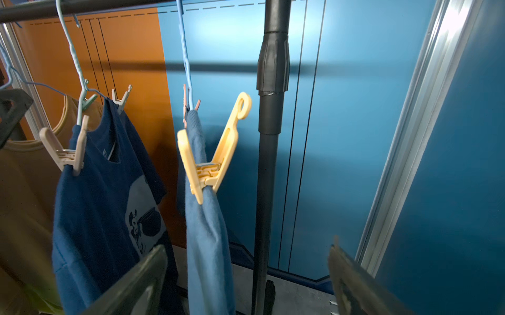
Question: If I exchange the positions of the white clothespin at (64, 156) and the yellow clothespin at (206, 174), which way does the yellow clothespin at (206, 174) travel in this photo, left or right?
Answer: left

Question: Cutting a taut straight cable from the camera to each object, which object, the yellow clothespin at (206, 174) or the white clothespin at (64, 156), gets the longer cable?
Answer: the white clothespin

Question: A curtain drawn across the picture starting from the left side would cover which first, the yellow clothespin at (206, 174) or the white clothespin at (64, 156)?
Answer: the white clothespin

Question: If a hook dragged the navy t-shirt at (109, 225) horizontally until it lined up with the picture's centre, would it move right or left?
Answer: right

